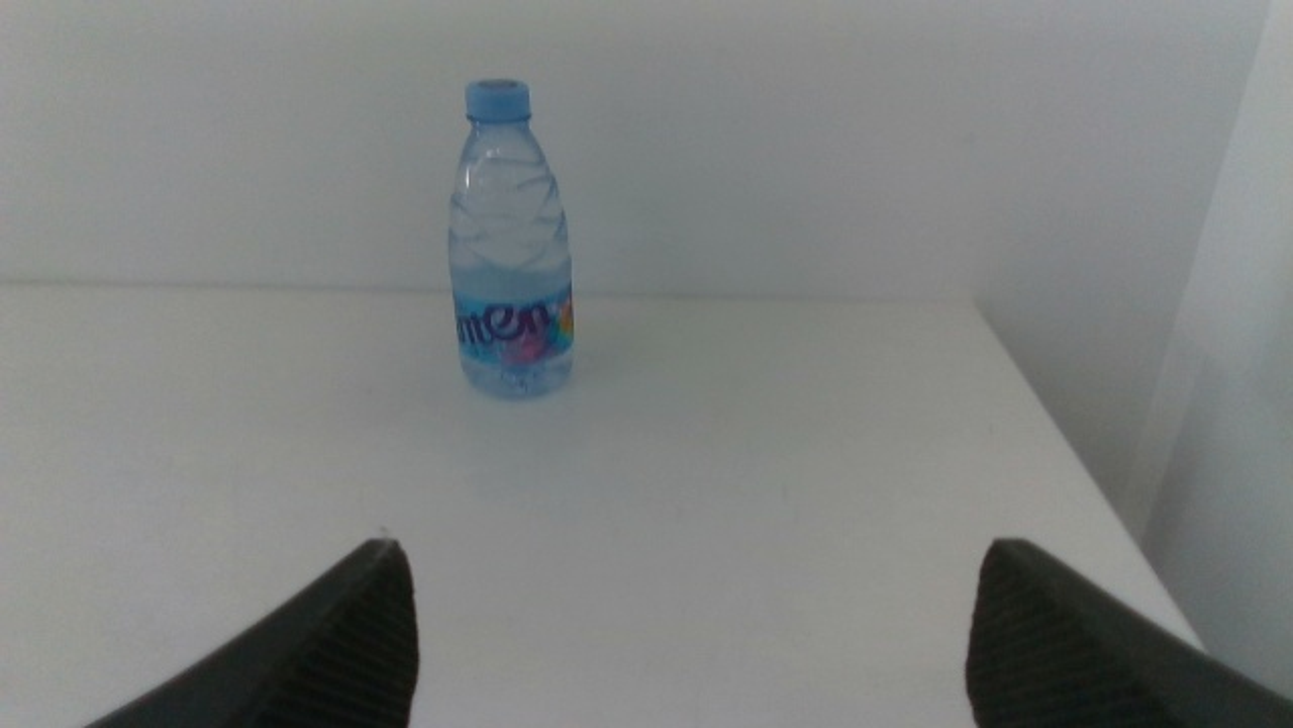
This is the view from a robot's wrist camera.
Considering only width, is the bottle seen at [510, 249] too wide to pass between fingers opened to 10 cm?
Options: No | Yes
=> No
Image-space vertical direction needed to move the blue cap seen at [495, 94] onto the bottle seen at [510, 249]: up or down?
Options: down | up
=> down
